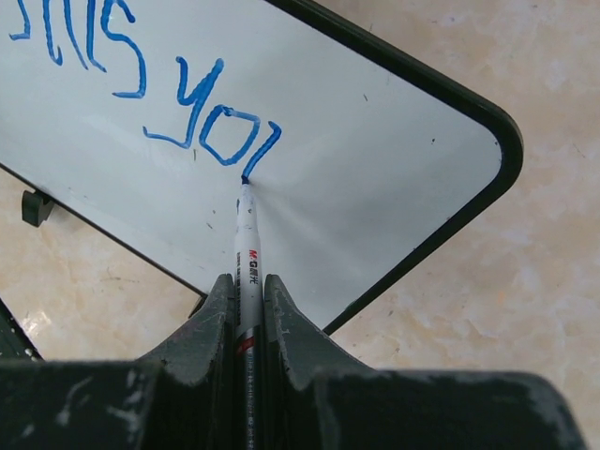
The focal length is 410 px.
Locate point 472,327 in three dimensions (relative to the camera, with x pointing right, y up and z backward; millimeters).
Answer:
(129, -77, -313)

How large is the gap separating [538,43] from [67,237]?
0.38 meters

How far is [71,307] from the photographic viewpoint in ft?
1.02

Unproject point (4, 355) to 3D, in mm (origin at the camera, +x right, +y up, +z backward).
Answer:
(-246, -109, -313)

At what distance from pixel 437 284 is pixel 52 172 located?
0.927 ft

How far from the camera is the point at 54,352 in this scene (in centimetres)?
31.4

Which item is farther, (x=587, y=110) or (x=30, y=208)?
(x=587, y=110)

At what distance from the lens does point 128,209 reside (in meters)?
0.24

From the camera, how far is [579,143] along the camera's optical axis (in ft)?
0.99

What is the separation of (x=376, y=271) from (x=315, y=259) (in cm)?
3.0

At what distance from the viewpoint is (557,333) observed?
31.4 cm

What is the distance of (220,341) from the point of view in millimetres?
82

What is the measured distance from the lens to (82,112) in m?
0.20

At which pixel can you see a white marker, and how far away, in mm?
(247,239), 151 mm

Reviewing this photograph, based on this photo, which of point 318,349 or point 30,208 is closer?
point 318,349

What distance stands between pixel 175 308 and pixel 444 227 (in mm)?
227

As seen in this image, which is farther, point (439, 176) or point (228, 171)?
point (228, 171)

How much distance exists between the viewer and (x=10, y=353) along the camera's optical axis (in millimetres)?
313
